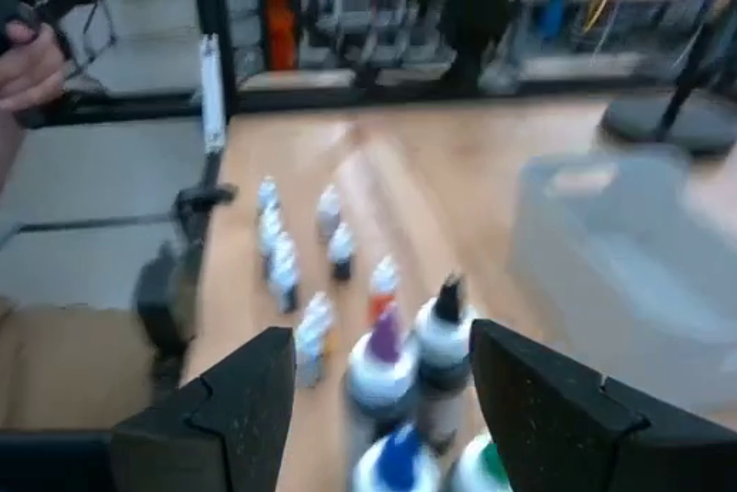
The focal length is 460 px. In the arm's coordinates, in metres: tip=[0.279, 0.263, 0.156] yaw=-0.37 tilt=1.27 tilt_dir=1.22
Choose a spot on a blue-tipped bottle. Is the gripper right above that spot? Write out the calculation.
Blue-tipped bottle: at (396, 477)
Spot straight below the gripper: (386, 472)
Offset right in the picture: about 0.004 m
Offset up in the picture: about -0.001 m
Picture right, in the arm's axes = (cos(yaw), sin(yaw)) = (cos(-0.37), sin(-0.37)) = (0.932, -0.362)
Picture up, in the arm's axes = (-sin(yaw), cos(yaw)) = (0.362, 0.932)
Move = offset right * picture right + offset up * picture up = 0.004 * (0.932, -0.362) + (-0.001) * (0.362, 0.932) = (0.003, -0.002) m
Goal = tip + move = (0.279, 0.263) + (0.003, -0.002) = (0.282, 0.261) m
Length of the move = sqrt(0.003^2 + (-0.002)^2) = 0.004 m
Lined up (within 0.02 m)? 0.004 < 0.02, so yes
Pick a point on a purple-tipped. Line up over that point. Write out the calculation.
Purple-tipped: at (384, 347)
Spot straight below the gripper: (386, 472)
Offset right in the picture: about 0.003 m
Offset up in the picture: about 0.051 m
Picture right, in the arm's axes = (cos(yaw), sin(yaw)) = (cos(-0.37), sin(-0.37)) = (0.932, -0.362)
Picture up, in the arm's axes = (-sin(yaw), cos(yaw)) = (0.362, 0.932)
Move = offset right * picture right + offset up * picture up = 0.003 * (0.932, -0.362) + 0.051 * (0.362, 0.932) = (0.021, 0.046) m
Goal = tip + move = (0.279, 0.263) + (0.021, 0.046) = (0.300, 0.309) m
Length of the move = sqrt(0.021^2 + 0.046^2) = 0.051 m
Already lined up (within 0.02 m)? 0.051 >= 0.02, so no
